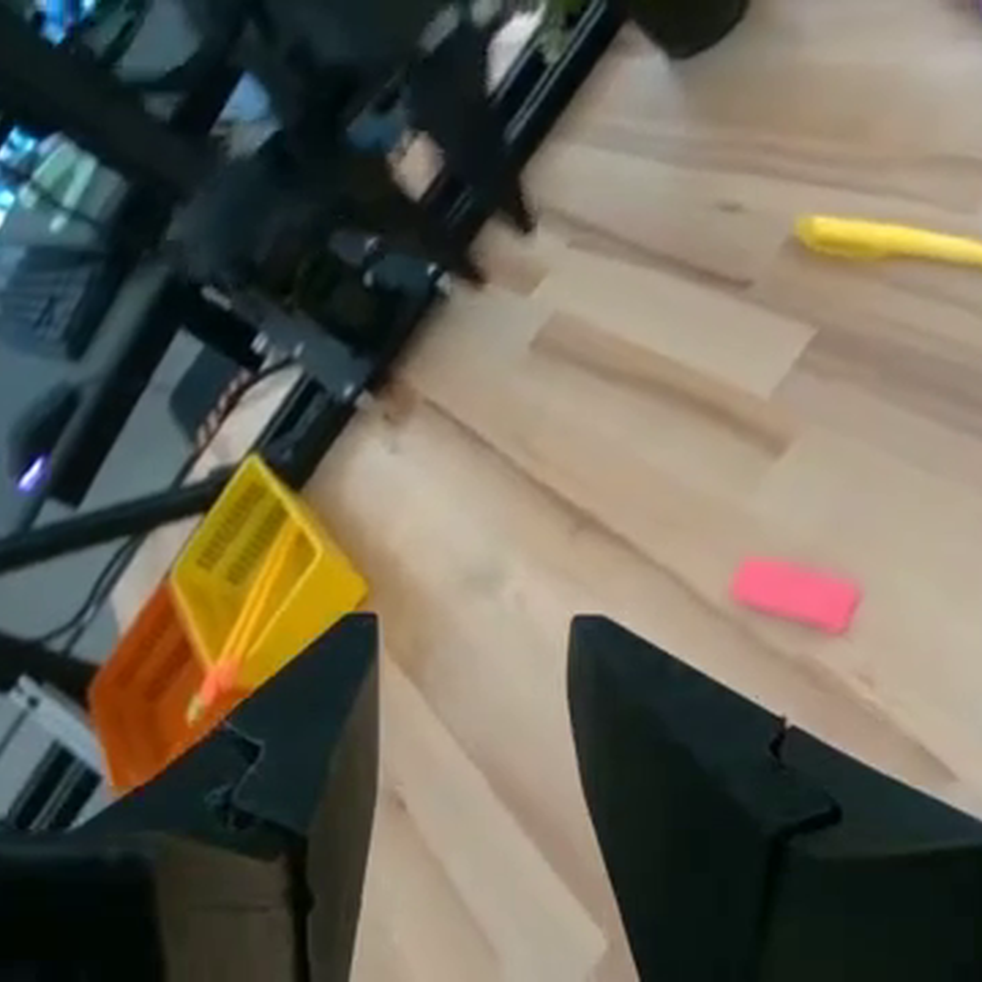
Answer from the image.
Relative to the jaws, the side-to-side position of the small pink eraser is 15.5 cm to the right.
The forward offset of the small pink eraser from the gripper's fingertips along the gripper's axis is 24.0 cm.
